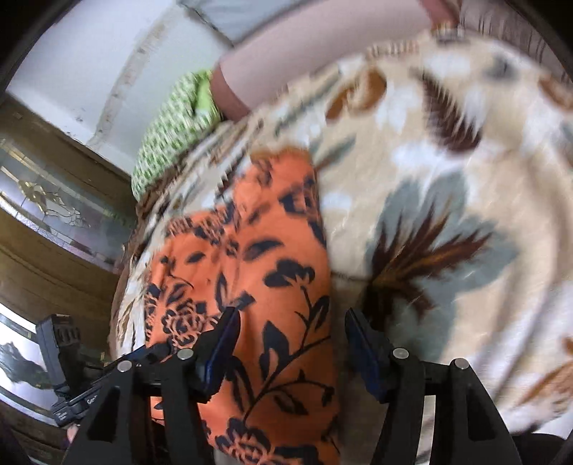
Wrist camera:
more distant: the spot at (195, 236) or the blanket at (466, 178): The spot at (195, 236).
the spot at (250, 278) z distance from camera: 14 centimeters.
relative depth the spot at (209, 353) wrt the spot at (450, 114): -9 centimeters.
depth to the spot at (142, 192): 72 centimeters.
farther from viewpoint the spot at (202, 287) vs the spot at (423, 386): The spot at (202, 287).
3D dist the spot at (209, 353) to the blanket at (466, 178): 22 centimeters.
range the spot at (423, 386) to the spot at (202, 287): 21 centimeters.
